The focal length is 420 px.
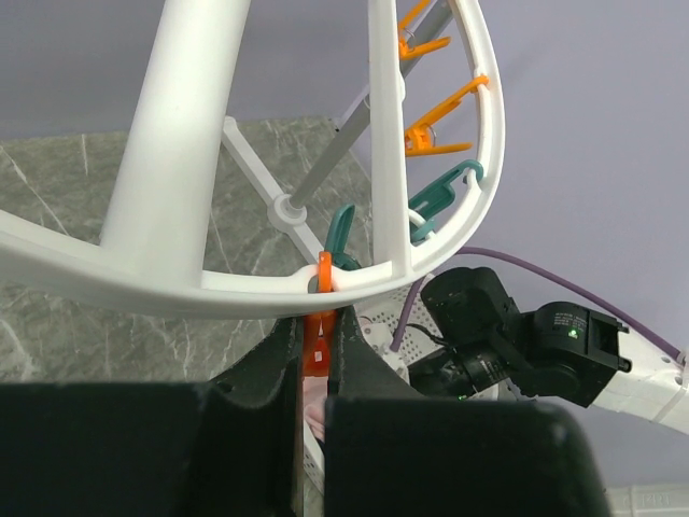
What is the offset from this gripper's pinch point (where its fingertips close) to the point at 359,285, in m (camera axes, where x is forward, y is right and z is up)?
(-0.015, 0.011, 0.010)

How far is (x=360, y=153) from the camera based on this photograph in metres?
0.905

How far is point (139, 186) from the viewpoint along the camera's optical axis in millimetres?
113

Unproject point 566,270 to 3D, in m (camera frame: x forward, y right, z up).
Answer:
(0.714, 0.382, -0.016)

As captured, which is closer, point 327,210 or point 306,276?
point 306,276

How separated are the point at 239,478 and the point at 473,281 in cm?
35.9

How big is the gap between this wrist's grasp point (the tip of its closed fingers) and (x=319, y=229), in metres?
0.563

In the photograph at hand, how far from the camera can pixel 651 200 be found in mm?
609

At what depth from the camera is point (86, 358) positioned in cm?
42.5

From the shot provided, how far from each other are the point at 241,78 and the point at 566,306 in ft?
1.769

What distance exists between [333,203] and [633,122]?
1.552 feet

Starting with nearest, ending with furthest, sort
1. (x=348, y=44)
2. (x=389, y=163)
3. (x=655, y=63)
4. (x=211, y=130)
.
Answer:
(x=211, y=130)
(x=389, y=163)
(x=655, y=63)
(x=348, y=44)

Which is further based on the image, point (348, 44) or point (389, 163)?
point (348, 44)

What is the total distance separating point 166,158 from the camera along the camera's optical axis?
4.64 inches

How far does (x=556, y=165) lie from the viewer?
678 millimetres

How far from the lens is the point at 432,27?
39.4 centimetres

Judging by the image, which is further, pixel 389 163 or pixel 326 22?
pixel 326 22

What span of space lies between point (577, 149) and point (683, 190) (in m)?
0.150

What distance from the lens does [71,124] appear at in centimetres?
52.1

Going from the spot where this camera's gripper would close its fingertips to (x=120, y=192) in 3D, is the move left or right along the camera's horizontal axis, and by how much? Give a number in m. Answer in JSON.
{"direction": "left", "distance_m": 0.055}

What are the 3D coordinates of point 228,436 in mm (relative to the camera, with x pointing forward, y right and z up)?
(43, -12, -18)

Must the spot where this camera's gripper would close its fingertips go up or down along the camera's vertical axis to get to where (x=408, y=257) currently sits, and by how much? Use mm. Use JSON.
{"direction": "up", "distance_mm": 19}

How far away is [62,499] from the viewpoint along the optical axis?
2.8cm

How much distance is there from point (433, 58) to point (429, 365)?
1.920 ft

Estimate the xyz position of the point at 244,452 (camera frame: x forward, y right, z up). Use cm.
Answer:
(4.9, -1.1, -2.2)

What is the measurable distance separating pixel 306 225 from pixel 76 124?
0.332 m

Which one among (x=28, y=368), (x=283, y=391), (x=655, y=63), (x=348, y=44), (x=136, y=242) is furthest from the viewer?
(x=348, y=44)
